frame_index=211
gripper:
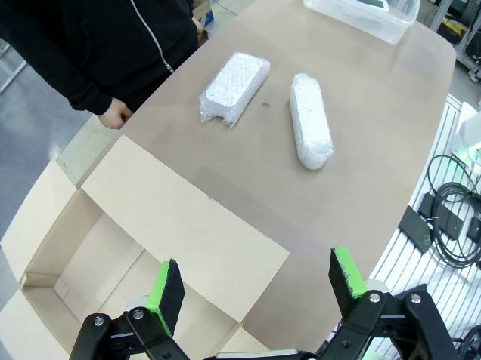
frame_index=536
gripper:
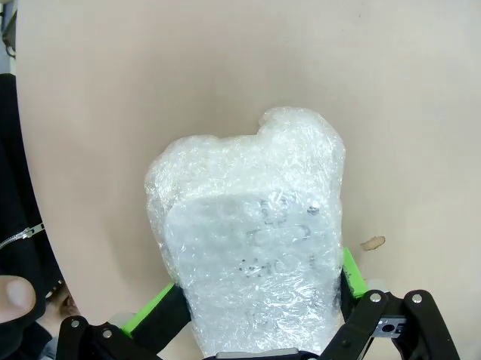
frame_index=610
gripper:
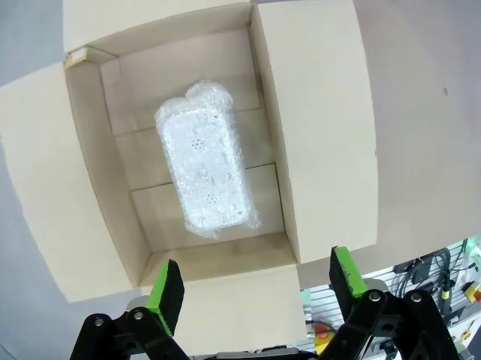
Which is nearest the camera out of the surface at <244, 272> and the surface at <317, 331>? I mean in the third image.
the surface at <244, 272>
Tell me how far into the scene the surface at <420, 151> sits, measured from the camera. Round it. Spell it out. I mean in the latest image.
forty-three centimetres
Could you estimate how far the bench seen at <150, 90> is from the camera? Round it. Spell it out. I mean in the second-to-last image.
fourteen centimetres
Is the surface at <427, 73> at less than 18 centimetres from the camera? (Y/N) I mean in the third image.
N
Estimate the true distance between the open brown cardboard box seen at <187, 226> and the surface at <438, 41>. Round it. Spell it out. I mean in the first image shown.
eighty-seven centimetres
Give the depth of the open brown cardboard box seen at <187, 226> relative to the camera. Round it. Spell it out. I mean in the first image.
thirty-nine centimetres
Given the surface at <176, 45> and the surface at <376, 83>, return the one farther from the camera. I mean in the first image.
the surface at <176, 45>
